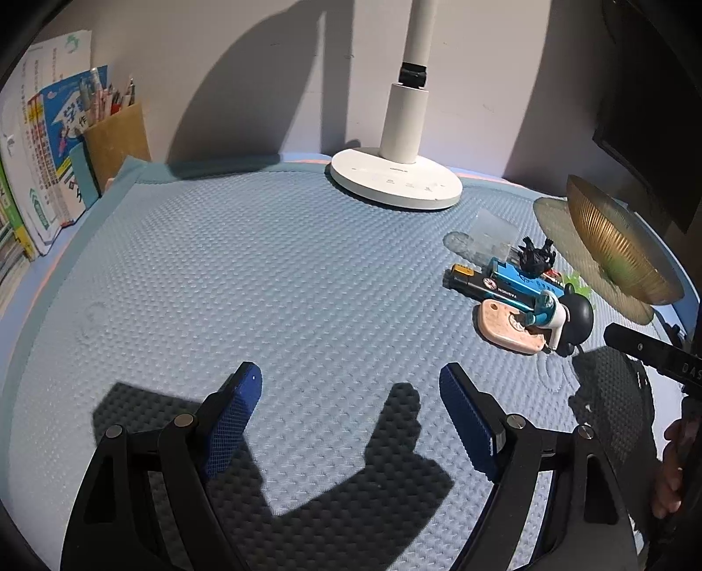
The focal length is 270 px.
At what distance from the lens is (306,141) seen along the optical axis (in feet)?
1.13

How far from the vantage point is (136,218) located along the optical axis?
0.682 feet

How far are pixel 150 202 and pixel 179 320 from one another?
0.603ft

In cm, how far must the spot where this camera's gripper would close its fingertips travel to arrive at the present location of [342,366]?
0.9

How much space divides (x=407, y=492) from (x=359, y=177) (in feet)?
0.86

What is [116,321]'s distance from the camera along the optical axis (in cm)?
13.4

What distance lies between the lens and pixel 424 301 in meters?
0.17

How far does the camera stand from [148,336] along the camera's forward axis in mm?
133

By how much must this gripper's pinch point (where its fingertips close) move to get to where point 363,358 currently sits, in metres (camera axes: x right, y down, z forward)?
(0.009, 0.000, 0.012)

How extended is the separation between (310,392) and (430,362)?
6.8 centimetres

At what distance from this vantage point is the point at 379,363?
14.2cm

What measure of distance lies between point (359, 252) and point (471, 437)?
152 millimetres

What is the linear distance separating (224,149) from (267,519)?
0.42m

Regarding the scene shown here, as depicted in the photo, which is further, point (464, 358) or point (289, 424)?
point (464, 358)

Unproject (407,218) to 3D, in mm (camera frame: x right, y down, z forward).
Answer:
(55, -70, 240)

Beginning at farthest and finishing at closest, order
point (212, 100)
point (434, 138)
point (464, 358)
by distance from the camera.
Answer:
point (434, 138) → point (212, 100) → point (464, 358)

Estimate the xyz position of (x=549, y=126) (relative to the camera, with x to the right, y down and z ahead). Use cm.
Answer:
(36.4, -30.3, 31.3)

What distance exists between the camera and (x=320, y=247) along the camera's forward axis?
7.84 inches

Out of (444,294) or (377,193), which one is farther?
(377,193)

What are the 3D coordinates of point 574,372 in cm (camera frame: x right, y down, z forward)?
(16.8, 5.9, 14.2)

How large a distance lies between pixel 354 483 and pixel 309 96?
406 mm

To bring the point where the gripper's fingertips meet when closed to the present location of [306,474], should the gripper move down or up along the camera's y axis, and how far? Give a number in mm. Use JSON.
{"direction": "down", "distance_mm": 46}

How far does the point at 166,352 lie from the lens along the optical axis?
0.421 feet

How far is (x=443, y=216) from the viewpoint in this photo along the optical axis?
0.829ft

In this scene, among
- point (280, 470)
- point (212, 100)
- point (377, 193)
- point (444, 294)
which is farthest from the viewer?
point (212, 100)

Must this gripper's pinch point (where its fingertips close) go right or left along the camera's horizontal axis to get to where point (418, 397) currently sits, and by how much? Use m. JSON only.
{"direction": "right", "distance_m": 0.037}

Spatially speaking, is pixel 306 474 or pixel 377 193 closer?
pixel 306 474
